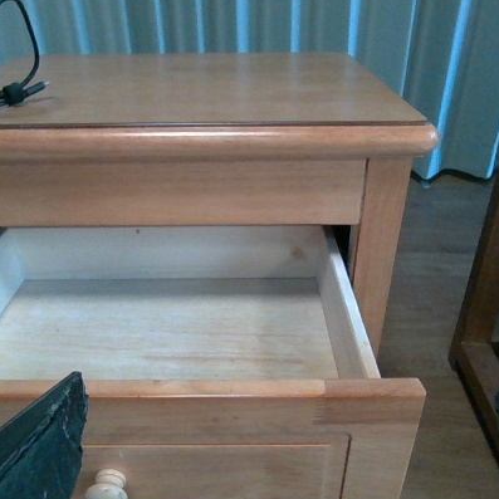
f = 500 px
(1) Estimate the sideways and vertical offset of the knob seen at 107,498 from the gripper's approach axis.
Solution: Aligning the claw with the knob seen at 107,498 in the gripper's own frame takes 3.4 inches to the left and 7.5 inches down.
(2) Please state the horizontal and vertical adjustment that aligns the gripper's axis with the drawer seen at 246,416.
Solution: It's 0.2 inches to the left and 5.6 inches down.
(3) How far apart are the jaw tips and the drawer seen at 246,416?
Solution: Around 7.5 inches to the drawer seen at 246,416.
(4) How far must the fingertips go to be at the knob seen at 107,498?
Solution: 9.3 inches, roughly.
